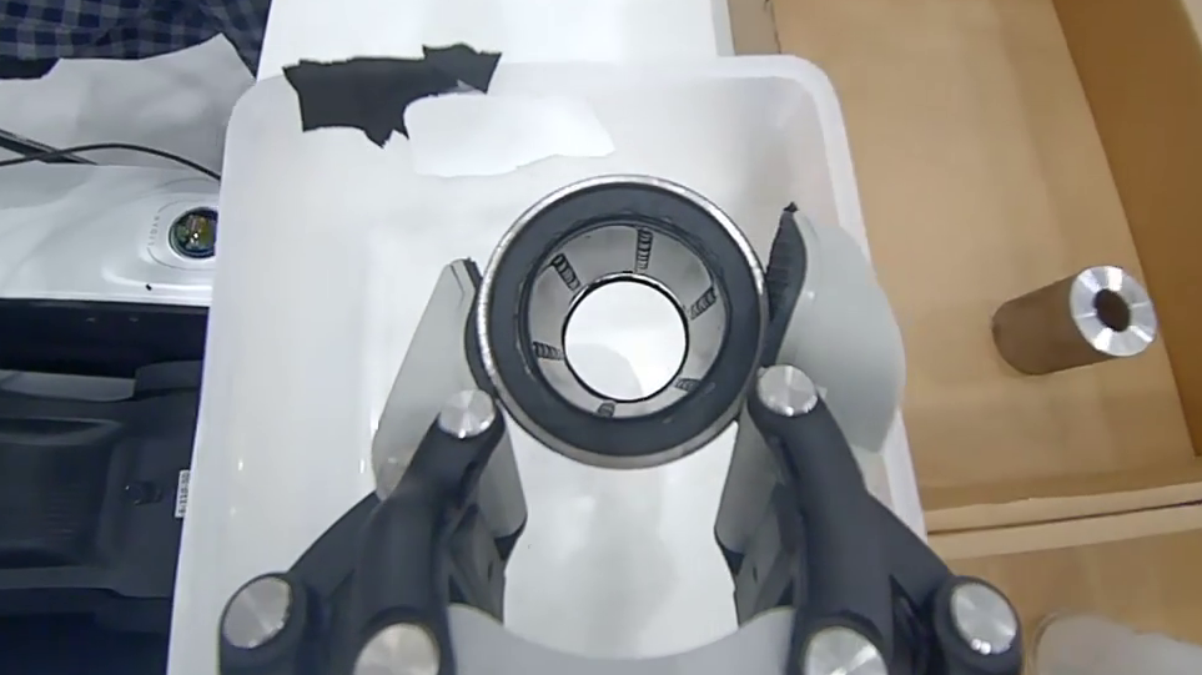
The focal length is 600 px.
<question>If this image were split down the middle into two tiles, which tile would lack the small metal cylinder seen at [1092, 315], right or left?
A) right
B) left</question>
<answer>B</answer>
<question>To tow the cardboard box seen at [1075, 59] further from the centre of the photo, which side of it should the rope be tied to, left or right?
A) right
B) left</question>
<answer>A</answer>
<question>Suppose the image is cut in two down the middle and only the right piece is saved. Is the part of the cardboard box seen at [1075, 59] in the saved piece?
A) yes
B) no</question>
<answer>A</answer>
